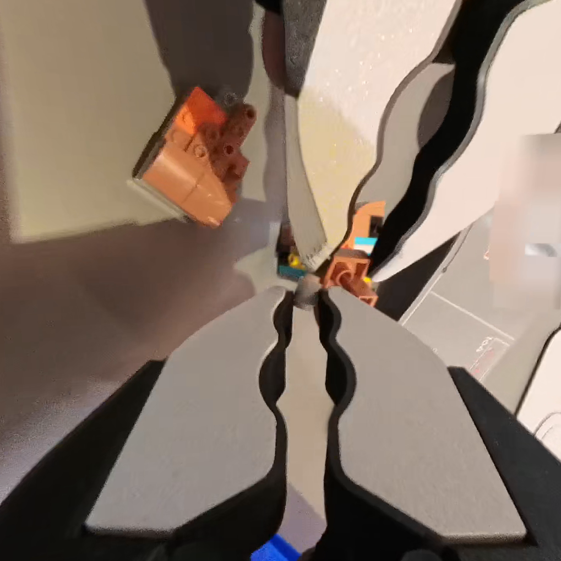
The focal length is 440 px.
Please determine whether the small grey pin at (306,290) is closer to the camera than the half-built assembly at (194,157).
Yes
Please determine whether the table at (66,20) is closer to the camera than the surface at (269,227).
Yes
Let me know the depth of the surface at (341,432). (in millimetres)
77 mm
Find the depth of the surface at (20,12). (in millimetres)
146 mm
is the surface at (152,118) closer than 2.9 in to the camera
No
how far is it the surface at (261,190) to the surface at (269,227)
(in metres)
0.016 m
